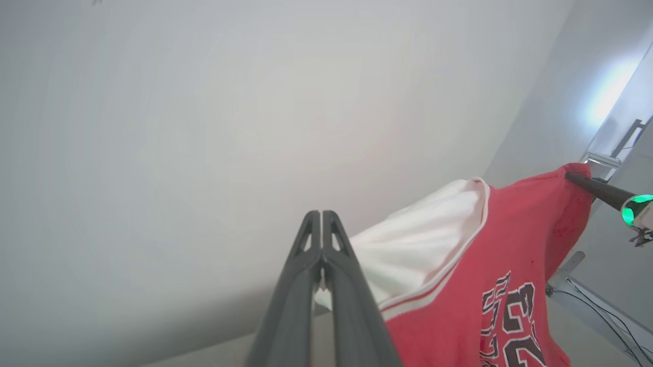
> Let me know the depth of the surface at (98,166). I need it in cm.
23.0 centimeters.
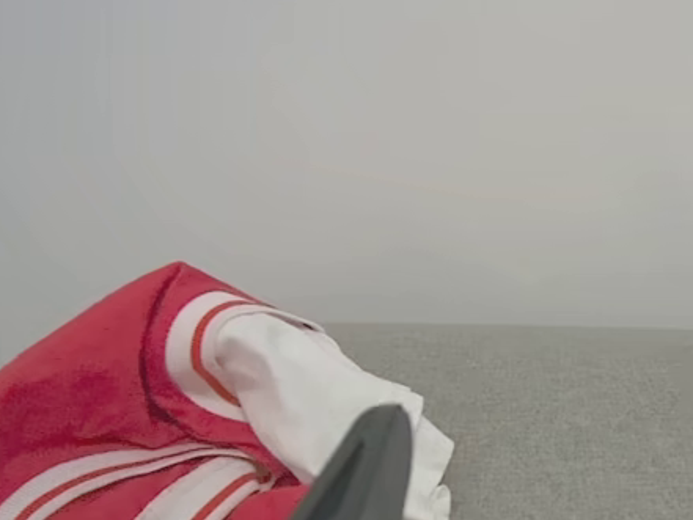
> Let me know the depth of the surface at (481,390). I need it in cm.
38.2 centimeters.
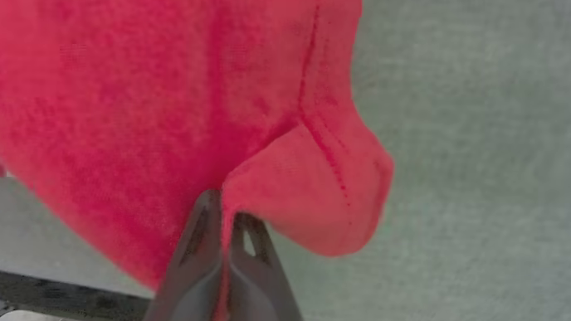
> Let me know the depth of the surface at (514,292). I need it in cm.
15.9 centimeters.
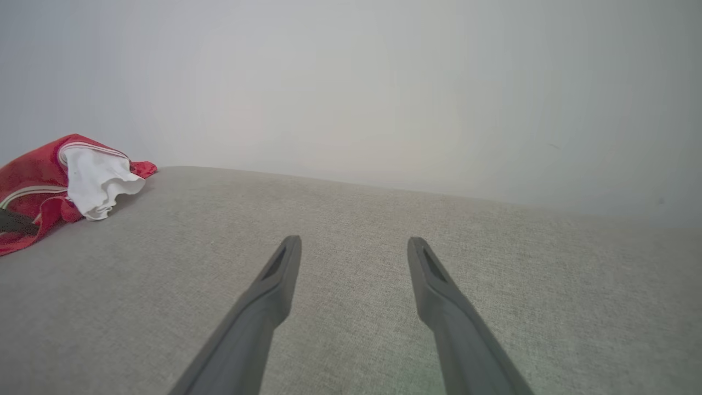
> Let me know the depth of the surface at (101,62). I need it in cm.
65.3 centimeters.
